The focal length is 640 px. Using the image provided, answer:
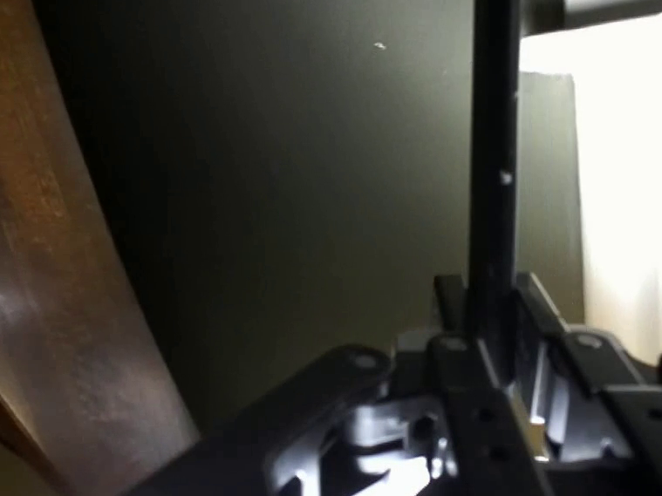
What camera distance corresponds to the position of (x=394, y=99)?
18.57 inches

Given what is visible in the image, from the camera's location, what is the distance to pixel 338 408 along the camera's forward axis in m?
0.107

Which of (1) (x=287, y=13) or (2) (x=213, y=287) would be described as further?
(2) (x=213, y=287)

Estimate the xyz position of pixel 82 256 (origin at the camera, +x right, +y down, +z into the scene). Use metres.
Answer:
(-0.143, 0.005, 0.378)

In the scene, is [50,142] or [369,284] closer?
[50,142]

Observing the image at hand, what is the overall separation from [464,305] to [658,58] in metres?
0.254

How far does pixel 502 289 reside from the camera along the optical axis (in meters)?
0.146

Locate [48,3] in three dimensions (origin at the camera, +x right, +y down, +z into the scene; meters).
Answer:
(-0.319, -0.277, 0.743)

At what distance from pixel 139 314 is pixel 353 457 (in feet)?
1.013

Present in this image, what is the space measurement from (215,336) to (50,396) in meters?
0.398

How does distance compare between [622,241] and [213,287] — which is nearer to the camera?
[622,241]

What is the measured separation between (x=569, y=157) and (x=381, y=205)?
0.546ft

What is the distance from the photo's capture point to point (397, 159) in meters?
0.488

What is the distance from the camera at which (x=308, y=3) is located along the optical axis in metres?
0.499

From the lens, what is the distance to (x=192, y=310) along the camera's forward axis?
779mm

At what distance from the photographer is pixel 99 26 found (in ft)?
2.290

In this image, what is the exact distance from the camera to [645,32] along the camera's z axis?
0.309m
